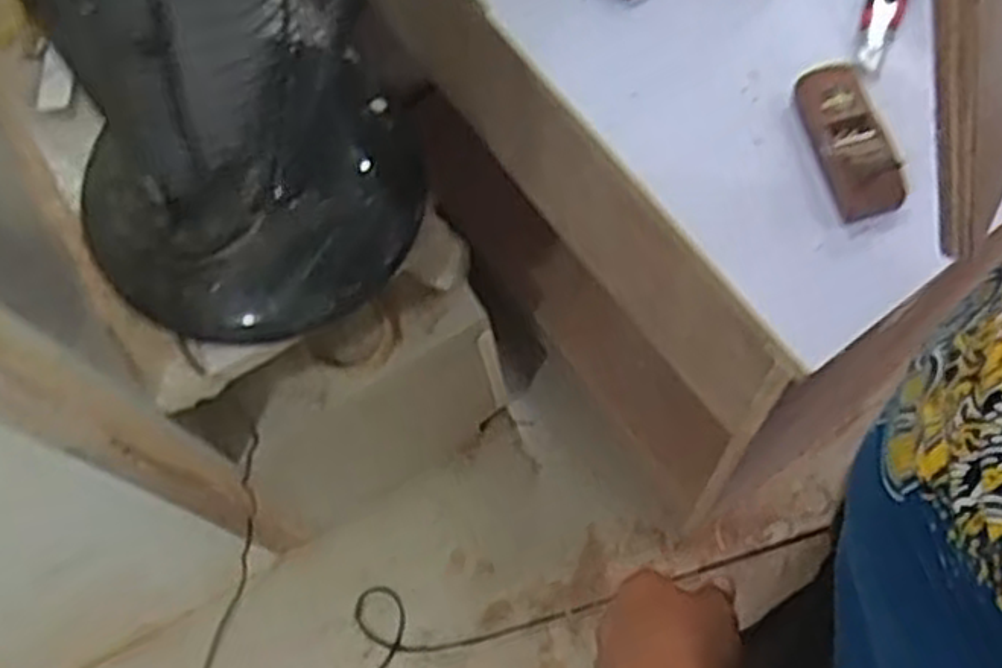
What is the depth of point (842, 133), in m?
0.704
